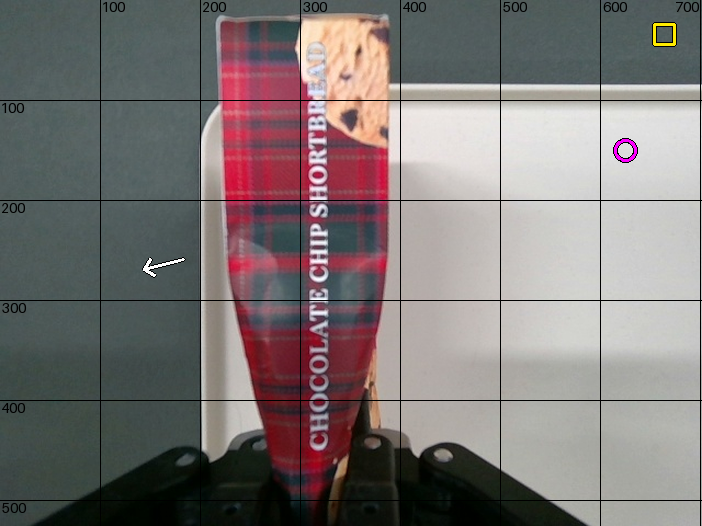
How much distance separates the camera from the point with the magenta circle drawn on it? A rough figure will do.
Approx. 0.23 metres
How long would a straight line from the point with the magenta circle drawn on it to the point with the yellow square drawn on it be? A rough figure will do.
Approx. 0.06 metres
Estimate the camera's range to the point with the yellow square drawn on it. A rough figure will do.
Approx. 0.23 metres
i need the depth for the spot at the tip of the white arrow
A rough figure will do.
Approx. 0.24 metres
